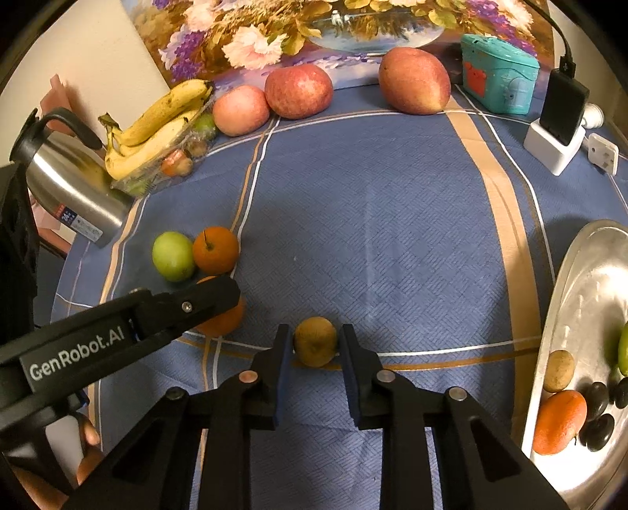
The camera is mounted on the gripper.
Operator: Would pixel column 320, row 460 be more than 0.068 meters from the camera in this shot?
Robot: yes
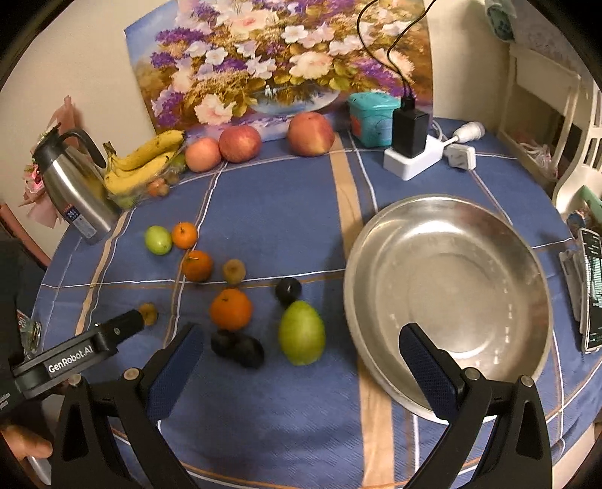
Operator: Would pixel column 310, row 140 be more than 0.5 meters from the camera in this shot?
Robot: no
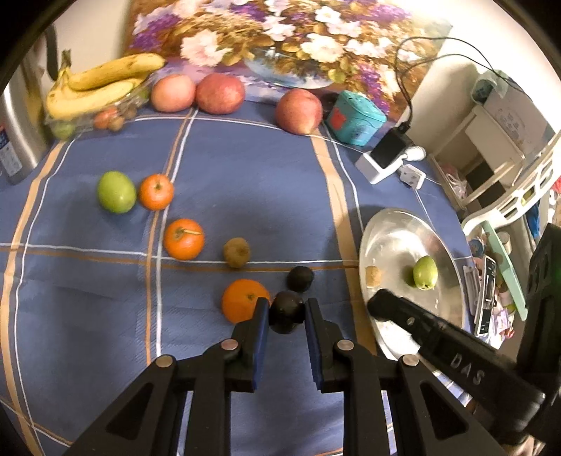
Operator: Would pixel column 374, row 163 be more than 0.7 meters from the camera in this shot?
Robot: no
